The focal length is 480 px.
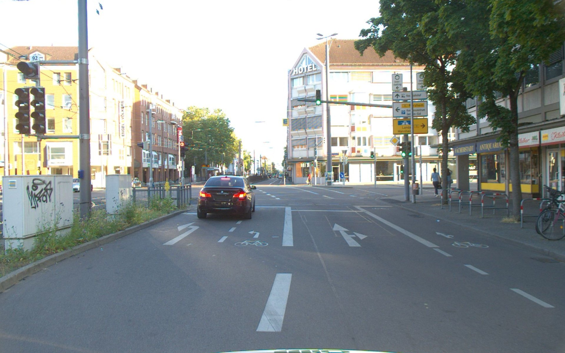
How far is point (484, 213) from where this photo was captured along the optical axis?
57.5ft

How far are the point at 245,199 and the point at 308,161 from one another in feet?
183

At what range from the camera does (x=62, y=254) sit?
28.5ft

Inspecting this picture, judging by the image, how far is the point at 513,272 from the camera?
8003mm

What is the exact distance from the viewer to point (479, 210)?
18.9 m

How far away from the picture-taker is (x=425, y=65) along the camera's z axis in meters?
21.4

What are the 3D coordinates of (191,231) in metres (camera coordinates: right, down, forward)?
(-2.62, 1.52, 13.00)

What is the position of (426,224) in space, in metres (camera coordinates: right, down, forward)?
(4.62, 1.59, 15.77)

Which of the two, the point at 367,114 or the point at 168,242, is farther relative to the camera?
the point at 367,114

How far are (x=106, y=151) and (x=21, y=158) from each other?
38.9ft

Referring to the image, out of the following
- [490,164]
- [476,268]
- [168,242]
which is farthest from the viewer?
[490,164]

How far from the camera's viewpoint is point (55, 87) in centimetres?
6787

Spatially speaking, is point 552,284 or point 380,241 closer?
point 552,284

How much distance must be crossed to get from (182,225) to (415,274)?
28.5 feet

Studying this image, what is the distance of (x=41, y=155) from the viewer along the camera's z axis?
67788 mm

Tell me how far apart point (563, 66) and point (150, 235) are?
17441 millimetres

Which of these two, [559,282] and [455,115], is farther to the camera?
[455,115]

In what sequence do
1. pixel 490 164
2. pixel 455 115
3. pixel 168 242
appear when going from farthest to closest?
pixel 490 164 > pixel 455 115 > pixel 168 242

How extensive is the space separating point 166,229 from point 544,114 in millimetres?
17199

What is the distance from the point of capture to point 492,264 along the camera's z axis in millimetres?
8767

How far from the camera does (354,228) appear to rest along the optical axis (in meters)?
14.2

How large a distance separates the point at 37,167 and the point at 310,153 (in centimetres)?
3896

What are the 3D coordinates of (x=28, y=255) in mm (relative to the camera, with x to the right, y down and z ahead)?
(-4557, 1377, 8391)
